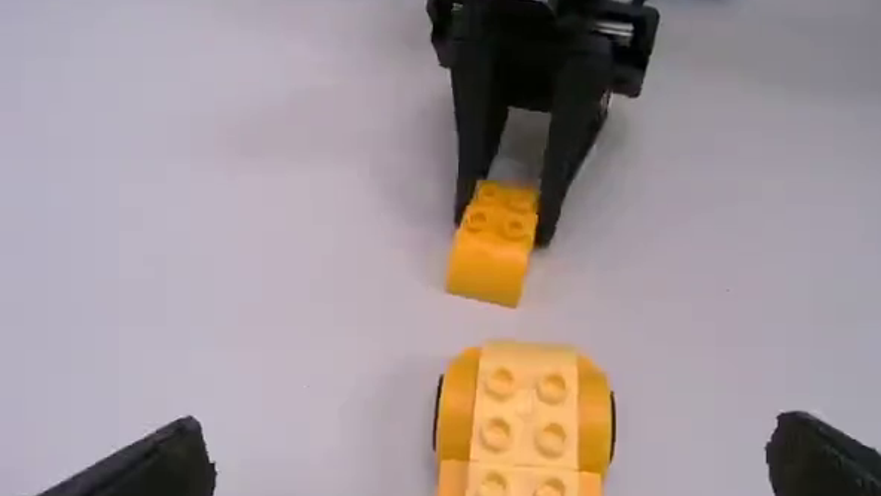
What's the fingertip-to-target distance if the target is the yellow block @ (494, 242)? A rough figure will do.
Approximately 15cm.
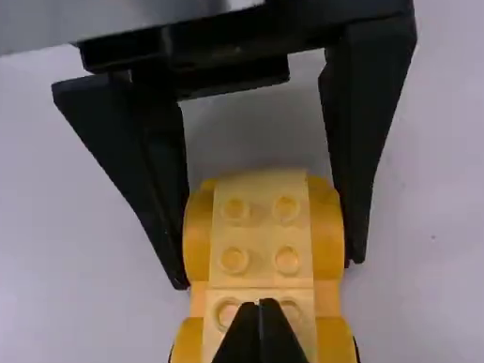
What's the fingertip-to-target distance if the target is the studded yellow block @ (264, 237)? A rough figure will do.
Approximately 3cm.
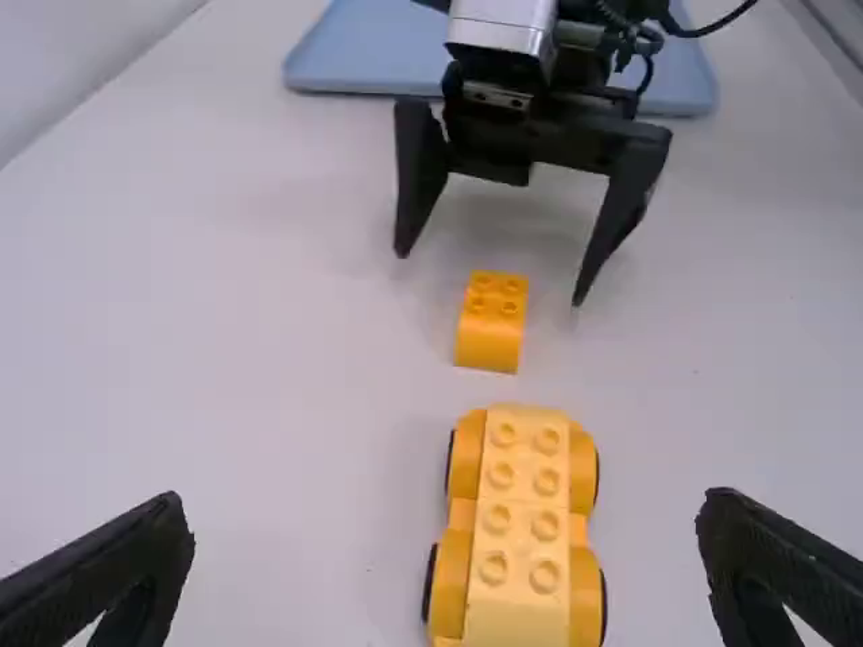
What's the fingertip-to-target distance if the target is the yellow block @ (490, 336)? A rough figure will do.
Approximately 17cm.
